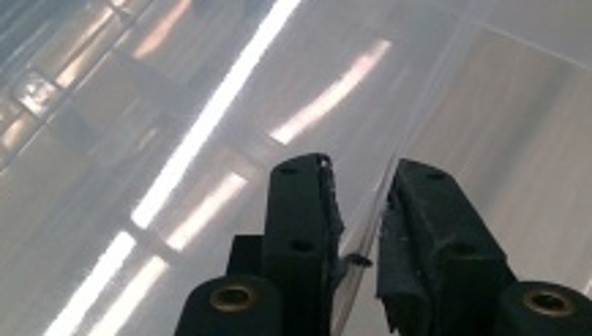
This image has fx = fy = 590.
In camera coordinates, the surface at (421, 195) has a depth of 4 inches.
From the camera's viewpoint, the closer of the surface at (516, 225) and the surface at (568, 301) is the surface at (568, 301).
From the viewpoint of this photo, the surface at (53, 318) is 11 inches away.
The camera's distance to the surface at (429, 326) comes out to 3 inches.
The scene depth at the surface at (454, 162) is 12 inches.
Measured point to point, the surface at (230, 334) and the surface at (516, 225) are 10 inches apart.
